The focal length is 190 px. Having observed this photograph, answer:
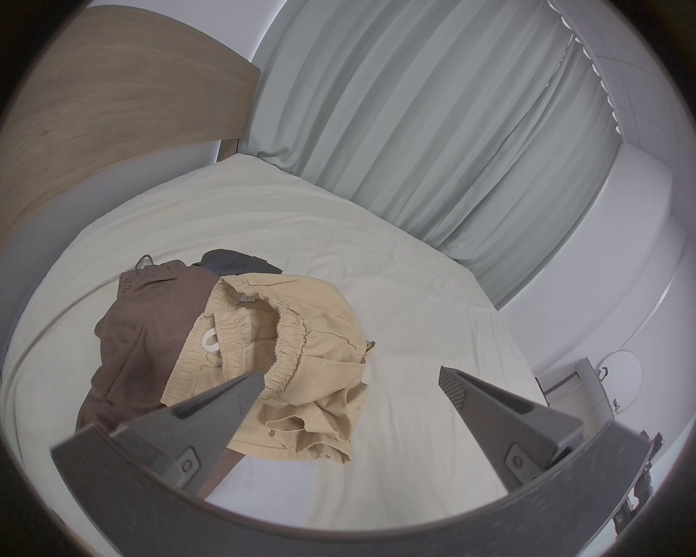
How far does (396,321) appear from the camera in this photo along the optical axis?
1.595ft

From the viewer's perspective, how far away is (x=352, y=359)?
23.7cm

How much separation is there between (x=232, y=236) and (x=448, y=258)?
4.788 ft

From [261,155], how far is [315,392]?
1144 millimetres

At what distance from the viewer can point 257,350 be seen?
0.183 m

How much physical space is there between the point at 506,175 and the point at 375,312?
140.5cm

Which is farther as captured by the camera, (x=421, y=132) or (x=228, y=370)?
(x=421, y=132)

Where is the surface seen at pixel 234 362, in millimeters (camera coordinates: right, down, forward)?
(-114, 83, 162)

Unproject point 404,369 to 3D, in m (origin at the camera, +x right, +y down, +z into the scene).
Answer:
(0.125, 0.198, 0.381)

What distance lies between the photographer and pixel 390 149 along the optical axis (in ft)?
3.053

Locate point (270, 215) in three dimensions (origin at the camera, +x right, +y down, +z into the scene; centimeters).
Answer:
(-24.0, -19.7, 54.1)

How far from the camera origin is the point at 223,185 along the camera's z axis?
1.747 feet

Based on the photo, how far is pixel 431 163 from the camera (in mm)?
959

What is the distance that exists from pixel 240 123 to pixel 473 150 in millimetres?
1346

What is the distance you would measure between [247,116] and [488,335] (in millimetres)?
1617

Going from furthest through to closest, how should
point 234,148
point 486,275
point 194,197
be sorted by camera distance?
point 486,275, point 234,148, point 194,197

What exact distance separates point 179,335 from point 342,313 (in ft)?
0.774

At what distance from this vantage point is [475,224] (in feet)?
3.957

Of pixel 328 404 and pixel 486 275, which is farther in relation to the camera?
pixel 486 275

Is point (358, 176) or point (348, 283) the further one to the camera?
point (358, 176)

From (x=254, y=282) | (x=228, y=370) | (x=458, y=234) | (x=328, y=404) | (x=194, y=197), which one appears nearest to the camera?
(x=228, y=370)

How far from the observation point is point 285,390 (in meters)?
0.151

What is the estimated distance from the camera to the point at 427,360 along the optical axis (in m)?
0.432
